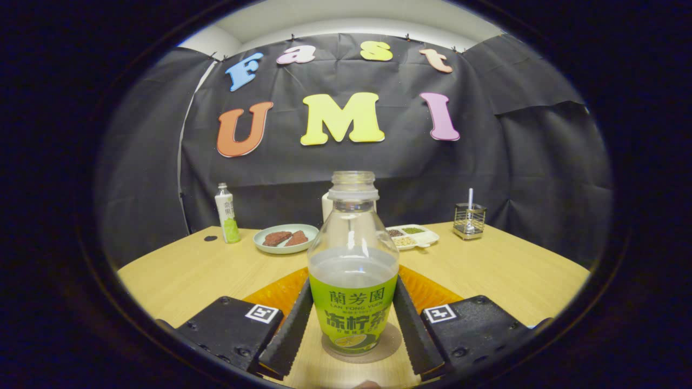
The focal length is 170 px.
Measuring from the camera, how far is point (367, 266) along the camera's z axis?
9.6 centimetres

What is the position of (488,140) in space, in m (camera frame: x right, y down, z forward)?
(0.714, -0.344, 0.635)

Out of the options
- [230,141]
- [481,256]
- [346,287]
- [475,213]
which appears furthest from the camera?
[230,141]

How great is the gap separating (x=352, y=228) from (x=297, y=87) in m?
0.855

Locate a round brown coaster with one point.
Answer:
(392, 340)

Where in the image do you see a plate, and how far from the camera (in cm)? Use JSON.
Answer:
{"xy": [285, 238], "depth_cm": 49.0}

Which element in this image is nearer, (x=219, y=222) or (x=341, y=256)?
(x=341, y=256)

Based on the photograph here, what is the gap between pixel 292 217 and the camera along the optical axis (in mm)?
657

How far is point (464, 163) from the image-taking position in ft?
2.132

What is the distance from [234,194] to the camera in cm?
64.0

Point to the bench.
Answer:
(513, 270)

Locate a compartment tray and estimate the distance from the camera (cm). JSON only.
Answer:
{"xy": [413, 235], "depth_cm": 46.6}

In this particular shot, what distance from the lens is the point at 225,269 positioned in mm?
284

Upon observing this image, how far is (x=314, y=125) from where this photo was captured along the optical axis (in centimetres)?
64.7

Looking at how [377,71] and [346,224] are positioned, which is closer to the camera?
[346,224]

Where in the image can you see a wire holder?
(468, 219)

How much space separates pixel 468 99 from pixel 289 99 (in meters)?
0.925

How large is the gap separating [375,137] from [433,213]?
1.398ft

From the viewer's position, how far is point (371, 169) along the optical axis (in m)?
0.650

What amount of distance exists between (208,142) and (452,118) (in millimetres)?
1207

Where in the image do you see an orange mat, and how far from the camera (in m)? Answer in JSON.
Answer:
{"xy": [275, 292], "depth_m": 0.096}

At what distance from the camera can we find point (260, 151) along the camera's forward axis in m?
0.640

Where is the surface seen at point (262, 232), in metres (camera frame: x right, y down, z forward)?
(-0.284, 0.127, 0.497)
